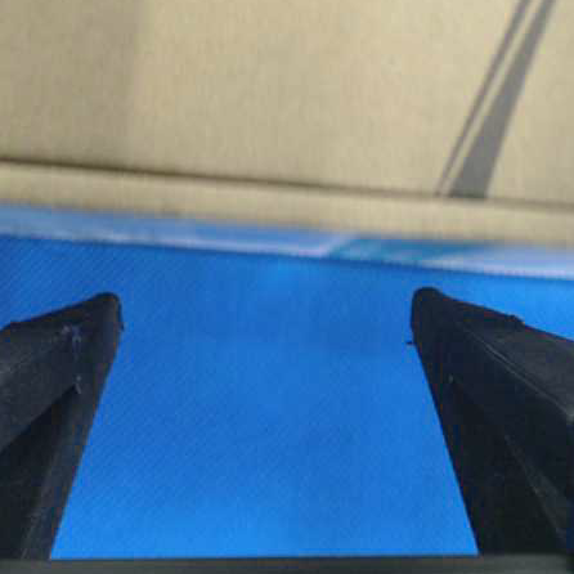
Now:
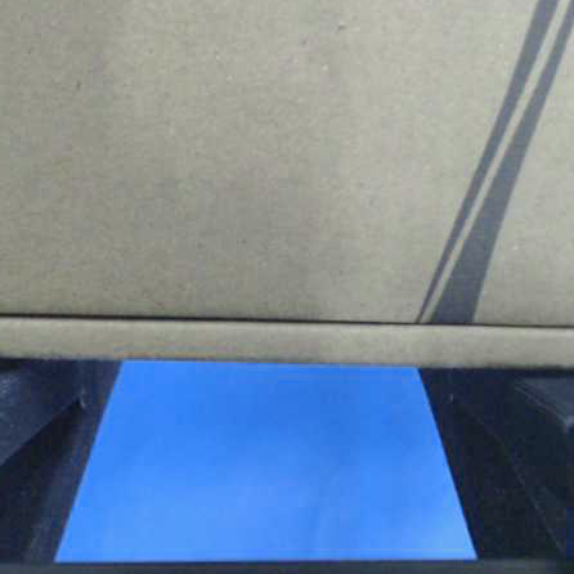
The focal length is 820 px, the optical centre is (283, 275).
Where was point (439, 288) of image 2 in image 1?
moved
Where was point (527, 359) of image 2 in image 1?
moved
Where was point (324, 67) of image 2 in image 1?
out of view
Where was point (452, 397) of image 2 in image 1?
on the gripper
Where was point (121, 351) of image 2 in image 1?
moved
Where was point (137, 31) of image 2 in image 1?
out of view
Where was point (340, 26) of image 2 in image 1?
out of view
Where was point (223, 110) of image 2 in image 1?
out of view
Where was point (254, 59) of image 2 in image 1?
out of view
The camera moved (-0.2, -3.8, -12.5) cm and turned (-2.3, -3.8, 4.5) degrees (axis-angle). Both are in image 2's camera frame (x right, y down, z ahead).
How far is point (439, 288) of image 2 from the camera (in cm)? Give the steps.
Same point in image 1: it moved, so can't triangulate
Depth by eye ~ 9.9 cm
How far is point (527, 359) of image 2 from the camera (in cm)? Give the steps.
Same point in image 1: it moved, so can't triangulate
Depth by eye ~ 10.2 cm
